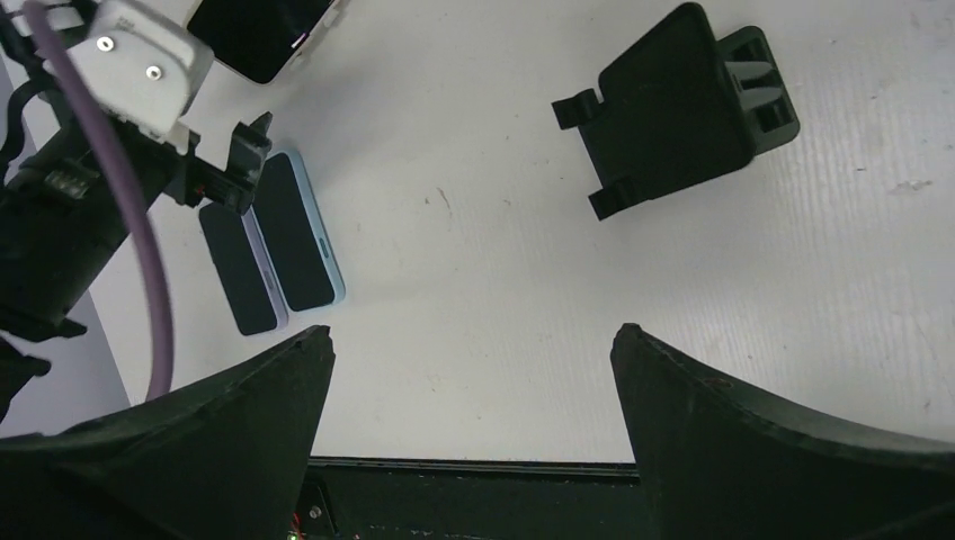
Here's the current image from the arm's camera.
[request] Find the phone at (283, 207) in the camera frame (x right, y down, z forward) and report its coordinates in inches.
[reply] -7.3, -2.5, 18.0
